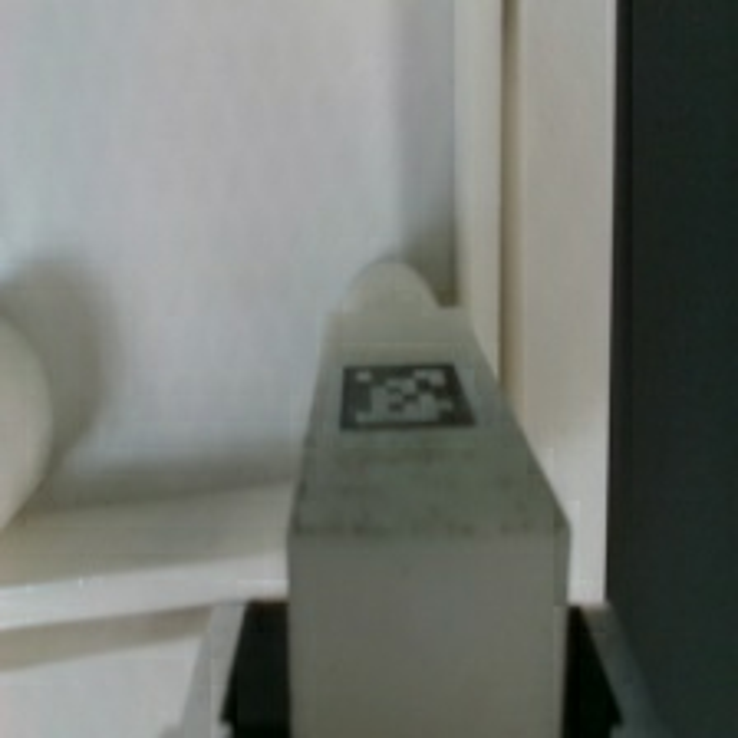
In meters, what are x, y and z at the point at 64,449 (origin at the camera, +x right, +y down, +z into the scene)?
(-0.089, 0.014, 0.150)

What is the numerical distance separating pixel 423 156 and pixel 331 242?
0.03m

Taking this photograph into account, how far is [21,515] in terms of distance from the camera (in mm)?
152

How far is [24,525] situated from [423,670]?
0.462ft

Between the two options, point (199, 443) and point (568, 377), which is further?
point (199, 443)

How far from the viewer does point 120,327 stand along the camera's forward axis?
14.5 centimetres

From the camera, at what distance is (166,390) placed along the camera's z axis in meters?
0.15

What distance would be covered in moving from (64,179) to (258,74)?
5.4 centimetres

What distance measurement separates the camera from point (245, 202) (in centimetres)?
14.0

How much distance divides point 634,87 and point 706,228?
1.27 inches

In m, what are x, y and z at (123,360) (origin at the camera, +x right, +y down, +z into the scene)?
(-0.070, 0.000, 0.146)

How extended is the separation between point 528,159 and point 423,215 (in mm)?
34

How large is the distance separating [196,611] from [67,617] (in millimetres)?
32

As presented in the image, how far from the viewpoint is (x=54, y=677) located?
136mm

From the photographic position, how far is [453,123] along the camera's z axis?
0.14 m

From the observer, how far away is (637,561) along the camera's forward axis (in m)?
0.16

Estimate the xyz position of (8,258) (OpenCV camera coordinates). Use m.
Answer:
(-0.099, -0.016, 0.141)

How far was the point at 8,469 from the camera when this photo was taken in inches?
5.25

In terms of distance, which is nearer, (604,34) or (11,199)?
(604,34)

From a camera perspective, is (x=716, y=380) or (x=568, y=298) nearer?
(x=568, y=298)

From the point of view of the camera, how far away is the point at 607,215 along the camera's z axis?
11.8cm

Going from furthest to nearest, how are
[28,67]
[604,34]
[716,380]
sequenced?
[716,380] > [28,67] > [604,34]

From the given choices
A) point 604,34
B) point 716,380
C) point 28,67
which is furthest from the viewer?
point 716,380
